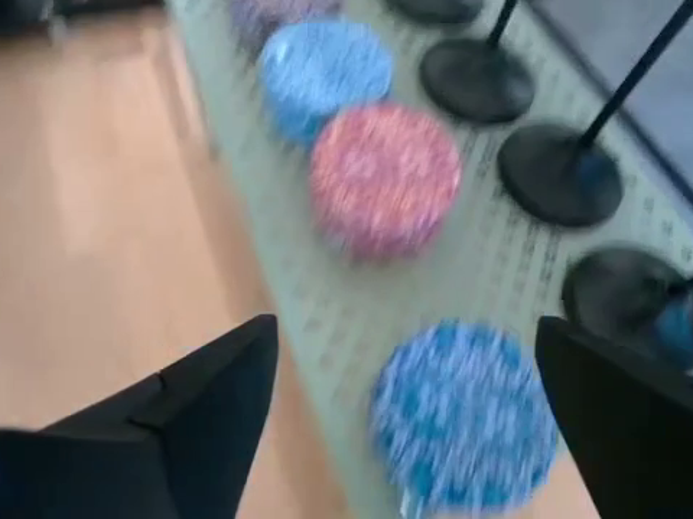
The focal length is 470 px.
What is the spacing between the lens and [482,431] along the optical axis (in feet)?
0.478

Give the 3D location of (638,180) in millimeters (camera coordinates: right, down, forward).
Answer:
(159, -43, 244)

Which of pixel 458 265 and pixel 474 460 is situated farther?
pixel 458 265

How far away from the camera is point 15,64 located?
1.356ft

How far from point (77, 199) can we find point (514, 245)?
32.2 cm

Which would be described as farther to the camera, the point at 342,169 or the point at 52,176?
the point at 52,176

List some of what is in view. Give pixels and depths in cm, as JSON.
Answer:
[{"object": "blue tin", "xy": [465, 411], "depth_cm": 14.8}]

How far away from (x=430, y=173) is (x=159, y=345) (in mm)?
231

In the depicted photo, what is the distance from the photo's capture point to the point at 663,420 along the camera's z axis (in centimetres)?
6.5

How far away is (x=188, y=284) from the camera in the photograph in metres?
0.343

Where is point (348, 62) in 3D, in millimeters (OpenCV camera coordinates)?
(1, -89, 210)

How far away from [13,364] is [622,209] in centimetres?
37.6

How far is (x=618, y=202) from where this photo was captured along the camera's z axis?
0.228 m

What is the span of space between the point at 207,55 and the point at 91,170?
0.176 m

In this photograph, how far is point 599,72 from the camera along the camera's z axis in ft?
5.573

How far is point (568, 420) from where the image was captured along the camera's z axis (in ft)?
0.296

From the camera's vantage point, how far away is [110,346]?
0.319 metres

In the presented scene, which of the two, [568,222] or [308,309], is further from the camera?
[568,222]
